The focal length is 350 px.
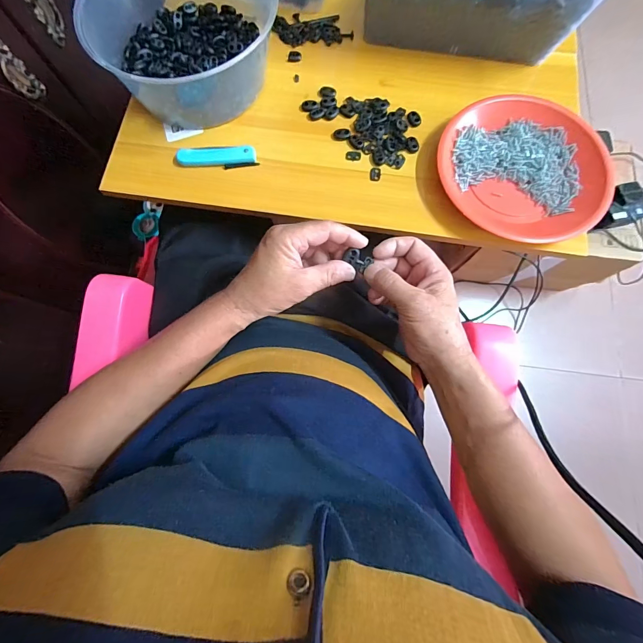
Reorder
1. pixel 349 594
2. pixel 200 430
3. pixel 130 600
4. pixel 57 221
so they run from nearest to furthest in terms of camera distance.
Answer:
pixel 130 600 < pixel 349 594 < pixel 200 430 < pixel 57 221

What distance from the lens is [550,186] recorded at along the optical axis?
0.421 meters

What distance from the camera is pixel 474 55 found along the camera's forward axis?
469 millimetres

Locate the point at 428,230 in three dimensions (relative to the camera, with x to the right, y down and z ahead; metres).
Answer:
(0.127, -0.113, 0.421)

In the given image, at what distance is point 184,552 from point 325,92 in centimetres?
50.4

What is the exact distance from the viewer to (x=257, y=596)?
0.173 m

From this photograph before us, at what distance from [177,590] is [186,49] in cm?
57.0

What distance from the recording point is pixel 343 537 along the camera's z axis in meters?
0.210

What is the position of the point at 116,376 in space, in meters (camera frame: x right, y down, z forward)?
(-0.187, 0.048, 0.306)

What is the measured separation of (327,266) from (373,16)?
36.1cm

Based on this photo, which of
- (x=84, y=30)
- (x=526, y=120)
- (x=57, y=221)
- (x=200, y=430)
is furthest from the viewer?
(x=57, y=221)

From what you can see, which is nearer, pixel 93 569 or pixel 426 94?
pixel 93 569

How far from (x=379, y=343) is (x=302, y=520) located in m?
0.260

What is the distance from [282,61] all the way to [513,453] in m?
0.544

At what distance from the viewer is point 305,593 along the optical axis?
17.7 centimetres

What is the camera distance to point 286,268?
1.024 feet

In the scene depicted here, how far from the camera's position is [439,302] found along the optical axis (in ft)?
1.081

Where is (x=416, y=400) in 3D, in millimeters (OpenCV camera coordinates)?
(116, 95, 455)

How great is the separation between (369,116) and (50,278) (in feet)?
1.840

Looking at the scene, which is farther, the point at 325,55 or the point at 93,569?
the point at 325,55

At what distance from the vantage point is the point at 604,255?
2.403 ft

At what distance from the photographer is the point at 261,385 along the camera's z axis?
0.298 m

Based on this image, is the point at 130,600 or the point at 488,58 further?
the point at 488,58
